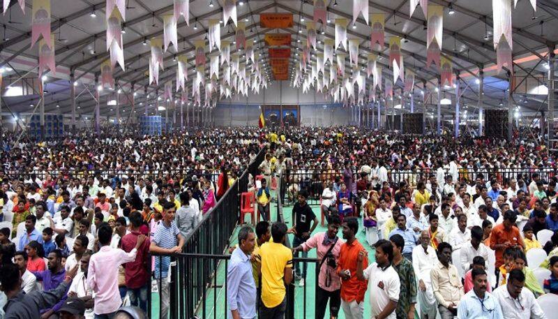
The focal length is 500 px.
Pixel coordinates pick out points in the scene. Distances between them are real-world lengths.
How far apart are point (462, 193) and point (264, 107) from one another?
69.1 metres

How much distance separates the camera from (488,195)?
1173 centimetres

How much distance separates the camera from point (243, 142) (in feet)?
102

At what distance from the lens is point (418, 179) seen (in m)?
16.7

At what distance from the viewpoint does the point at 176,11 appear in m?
15.8

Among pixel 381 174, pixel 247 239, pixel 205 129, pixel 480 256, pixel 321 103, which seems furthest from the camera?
pixel 321 103

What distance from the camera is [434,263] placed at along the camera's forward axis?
6410 millimetres

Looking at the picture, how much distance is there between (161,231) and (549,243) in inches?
211

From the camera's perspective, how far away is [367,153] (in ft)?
77.6

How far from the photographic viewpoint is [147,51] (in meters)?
35.1

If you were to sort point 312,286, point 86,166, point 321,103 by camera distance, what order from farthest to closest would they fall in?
1. point 321,103
2. point 86,166
3. point 312,286

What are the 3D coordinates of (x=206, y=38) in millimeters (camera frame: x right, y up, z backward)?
(-5287, 8837, -36625)

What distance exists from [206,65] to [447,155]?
1303 inches

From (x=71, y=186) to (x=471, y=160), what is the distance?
14.4m

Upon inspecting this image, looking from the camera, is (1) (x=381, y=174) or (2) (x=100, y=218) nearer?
(2) (x=100, y=218)

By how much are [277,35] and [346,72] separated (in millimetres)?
20227

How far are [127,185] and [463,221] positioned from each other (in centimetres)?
1012

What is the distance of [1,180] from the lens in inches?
551

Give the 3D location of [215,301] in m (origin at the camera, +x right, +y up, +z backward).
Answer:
(-0.71, -1.59, -5.58)

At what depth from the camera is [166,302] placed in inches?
253

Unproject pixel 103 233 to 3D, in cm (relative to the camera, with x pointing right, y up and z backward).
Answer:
(-196, -83, -560)

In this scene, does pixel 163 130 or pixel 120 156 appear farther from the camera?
pixel 163 130

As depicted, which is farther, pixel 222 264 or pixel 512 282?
pixel 222 264
